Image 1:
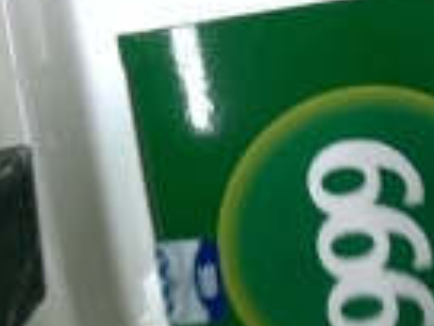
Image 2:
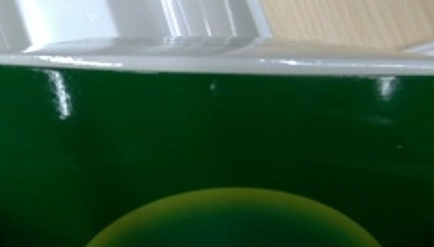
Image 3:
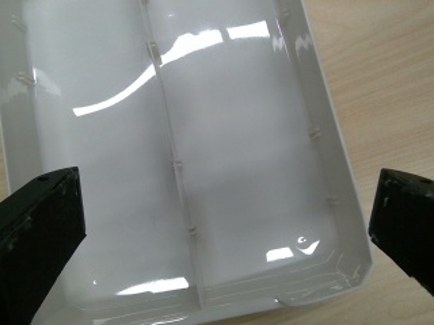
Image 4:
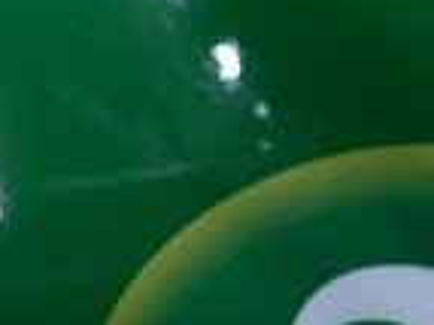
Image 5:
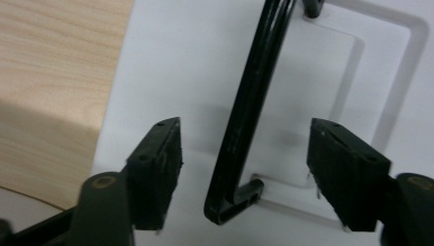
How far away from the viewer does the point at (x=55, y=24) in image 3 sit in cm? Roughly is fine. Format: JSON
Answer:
{"estimate_cm": 19}
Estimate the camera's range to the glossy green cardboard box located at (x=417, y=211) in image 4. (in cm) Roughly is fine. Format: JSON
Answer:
{"estimate_cm": 4}
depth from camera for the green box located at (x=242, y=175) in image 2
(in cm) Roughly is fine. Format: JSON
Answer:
{"estimate_cm": 7}
